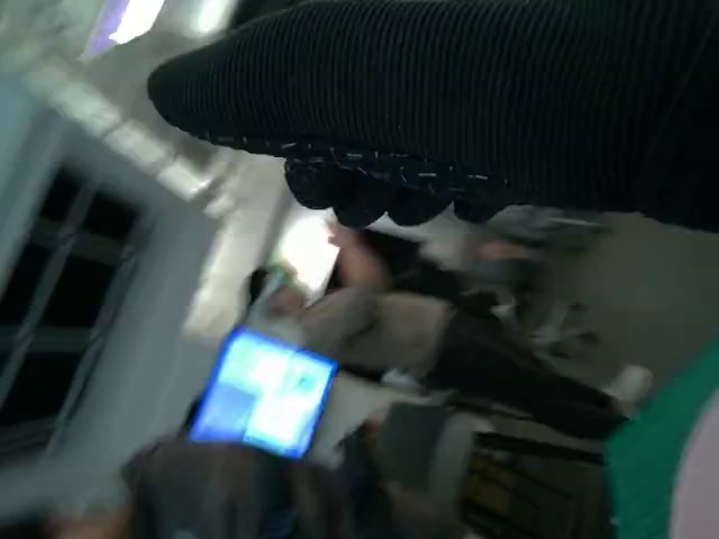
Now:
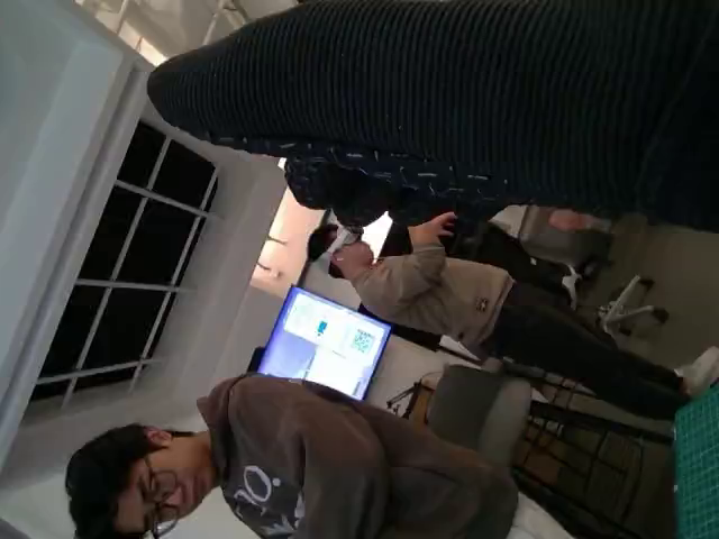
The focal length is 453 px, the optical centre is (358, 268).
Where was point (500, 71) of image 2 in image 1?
on the gripper
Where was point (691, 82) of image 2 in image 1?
on the gripper
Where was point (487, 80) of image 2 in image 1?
on the gripper
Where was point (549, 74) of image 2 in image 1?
on the gripper
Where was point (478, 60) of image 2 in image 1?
on the gripper
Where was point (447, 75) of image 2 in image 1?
on the gripper
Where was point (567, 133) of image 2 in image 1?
on the gripper
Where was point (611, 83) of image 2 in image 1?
on the gripper
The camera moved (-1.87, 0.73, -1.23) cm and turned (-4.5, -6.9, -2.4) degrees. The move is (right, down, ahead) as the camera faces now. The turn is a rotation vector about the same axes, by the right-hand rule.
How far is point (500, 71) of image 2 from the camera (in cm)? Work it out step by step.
Match in image 1: it moves with the camera, so can't triangulate
Depth by eye ~ 6.2 cm
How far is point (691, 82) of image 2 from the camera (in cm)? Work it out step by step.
Match in image 1: it moves with the camera, so can't triangulate
Depth by eye ~ 5.2 cm
